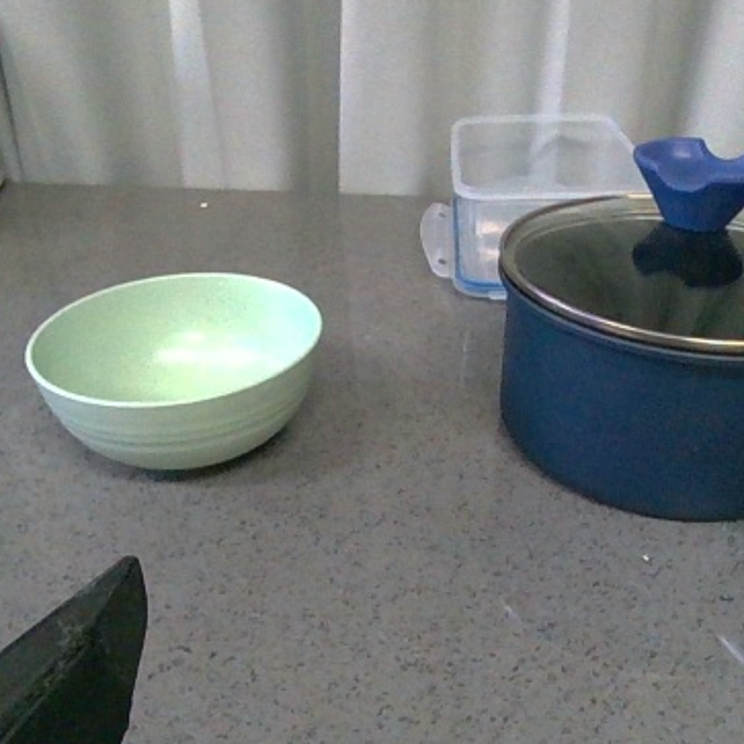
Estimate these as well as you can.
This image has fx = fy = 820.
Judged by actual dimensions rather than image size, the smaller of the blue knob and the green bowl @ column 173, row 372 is the blue knob.
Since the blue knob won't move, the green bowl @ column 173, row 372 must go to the right in the image to meet it.
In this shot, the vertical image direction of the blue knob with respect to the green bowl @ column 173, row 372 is up.
